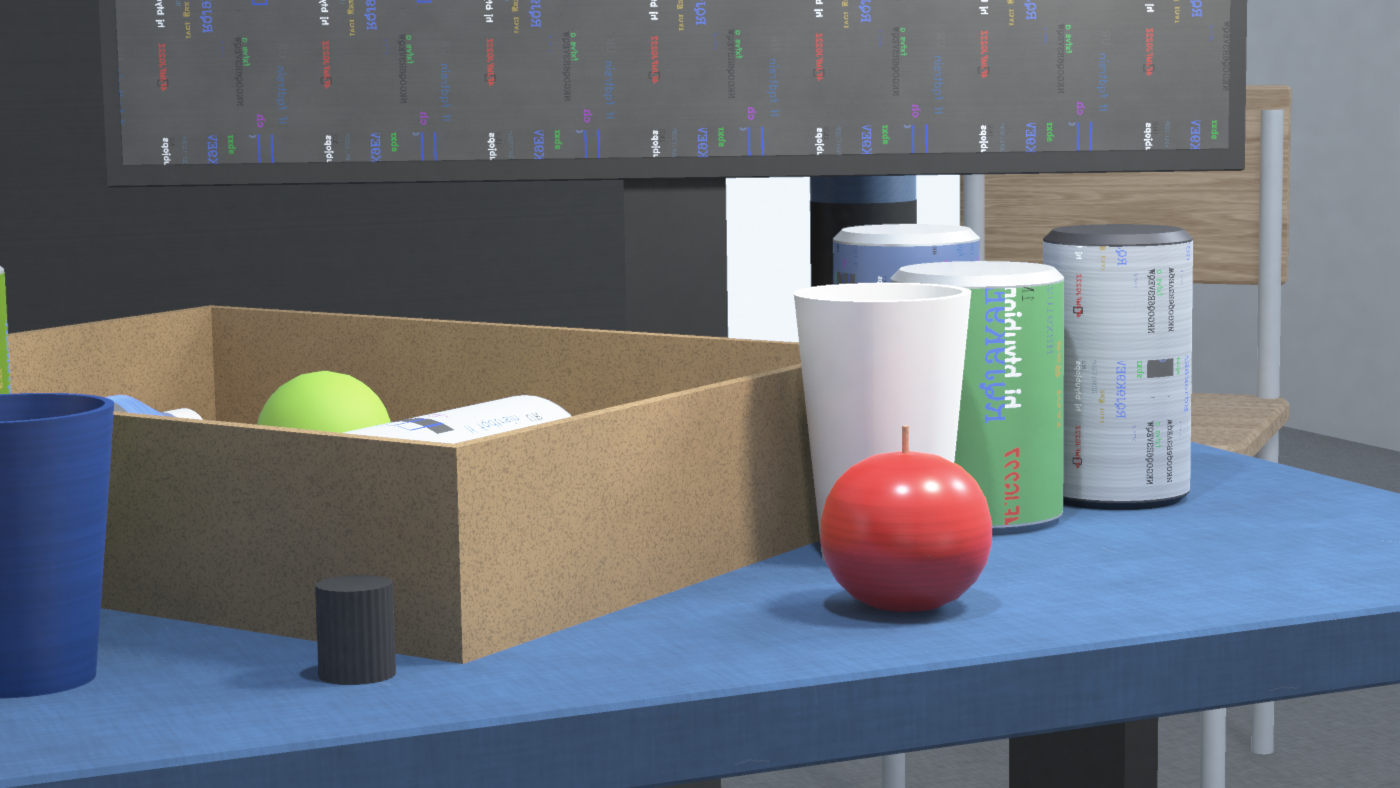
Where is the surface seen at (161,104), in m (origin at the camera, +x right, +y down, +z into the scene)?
(-0.287, -0.154, 1.365)

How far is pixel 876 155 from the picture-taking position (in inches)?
53.73

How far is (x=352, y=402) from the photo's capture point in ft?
3.71

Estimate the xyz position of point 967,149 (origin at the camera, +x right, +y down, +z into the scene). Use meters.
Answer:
(0.142, -0.130, 1.363)

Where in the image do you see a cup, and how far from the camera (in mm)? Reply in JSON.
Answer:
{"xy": [879, 372], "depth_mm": 997}

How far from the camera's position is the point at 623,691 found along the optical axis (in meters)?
0.84

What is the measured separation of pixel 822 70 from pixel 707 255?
0.383 ft

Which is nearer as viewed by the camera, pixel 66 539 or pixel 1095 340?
pixel 66 539

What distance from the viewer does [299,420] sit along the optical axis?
3.684ft

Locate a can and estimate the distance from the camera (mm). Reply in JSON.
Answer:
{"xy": [1125, 363], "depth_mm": 1120}

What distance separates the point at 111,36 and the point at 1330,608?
73.8 centimetres

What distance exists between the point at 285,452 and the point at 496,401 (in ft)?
0.41

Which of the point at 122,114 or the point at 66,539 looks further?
the point at 122,114

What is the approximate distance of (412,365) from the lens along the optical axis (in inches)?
49.37

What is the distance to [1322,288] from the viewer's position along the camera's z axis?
5.74 m

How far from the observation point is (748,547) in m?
1.03

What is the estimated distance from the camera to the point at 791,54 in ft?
4.45

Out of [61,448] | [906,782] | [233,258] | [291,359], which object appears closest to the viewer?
[61,448]

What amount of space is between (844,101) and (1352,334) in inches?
177.54
